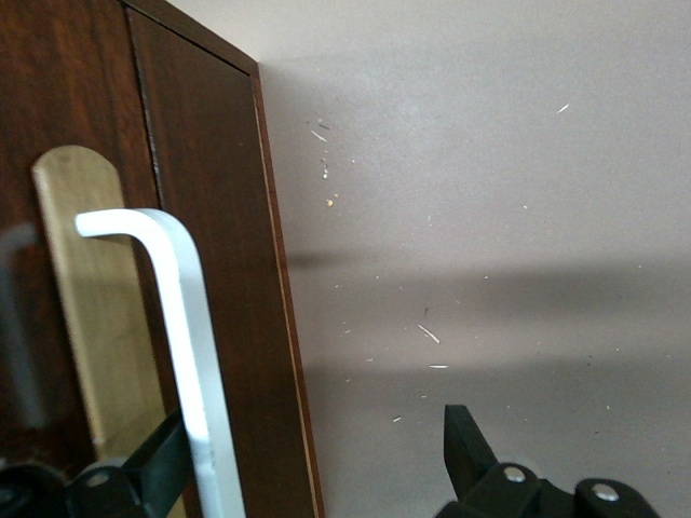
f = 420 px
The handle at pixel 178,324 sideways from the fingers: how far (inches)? Looks like 1.5 inches left.
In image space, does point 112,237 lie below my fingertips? No.
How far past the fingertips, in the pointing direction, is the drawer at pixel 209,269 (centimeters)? 3.3 centimeters forward.
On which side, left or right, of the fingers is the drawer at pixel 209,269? Left!
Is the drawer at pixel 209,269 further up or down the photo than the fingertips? In the photo, the drawer at pixel 209,269 appears further up.
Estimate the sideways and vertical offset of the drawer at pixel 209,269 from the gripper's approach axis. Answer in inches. Shift 2.1 inches left and 2.2 inches up.
